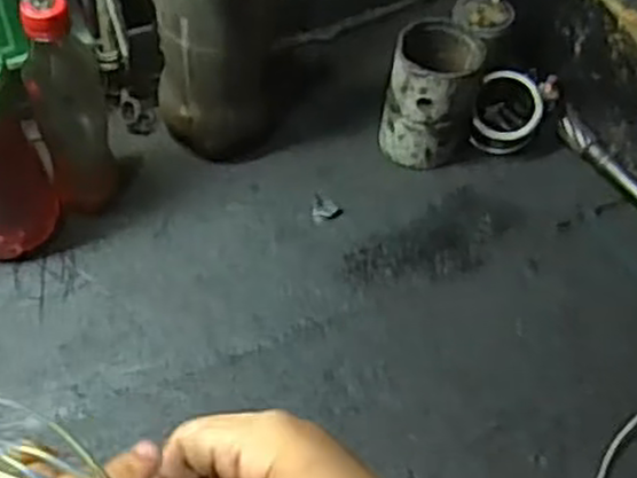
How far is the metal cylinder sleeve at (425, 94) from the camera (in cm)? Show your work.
Opposite edges: (446, 18), (412, 169)
True span ≈ 12.8 cm
Span in pixels = sqrt((446 - 412)^2 + (169 - 18)^2) = 155 px
Focal length ≈ 850 px
Distance from the camera = focal length * true span / span in pixels = 850 * 12.8 / 155 = 70.2 cm
